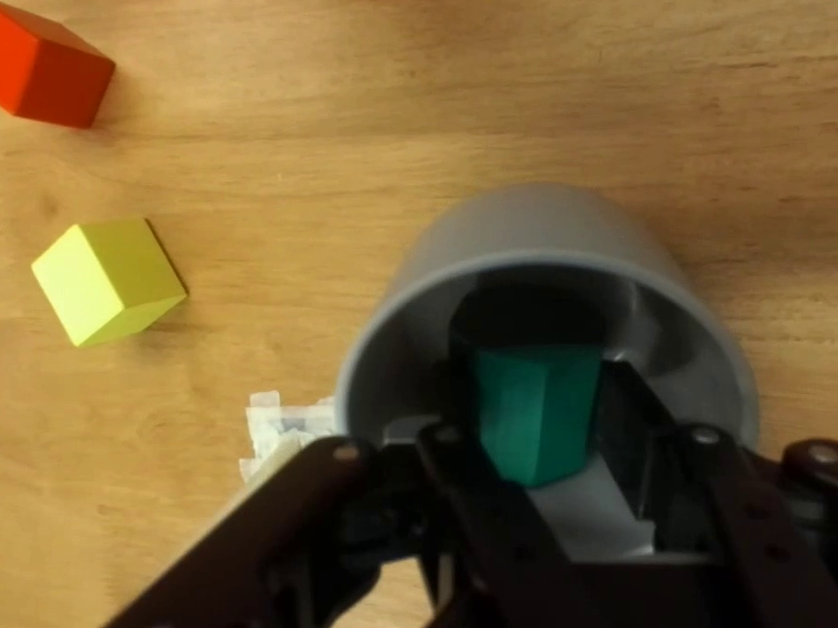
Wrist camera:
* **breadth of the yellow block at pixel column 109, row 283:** 4.2 cm.
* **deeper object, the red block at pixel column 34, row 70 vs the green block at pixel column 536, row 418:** The red block.
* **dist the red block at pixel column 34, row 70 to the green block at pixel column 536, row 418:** 19.8 cm.
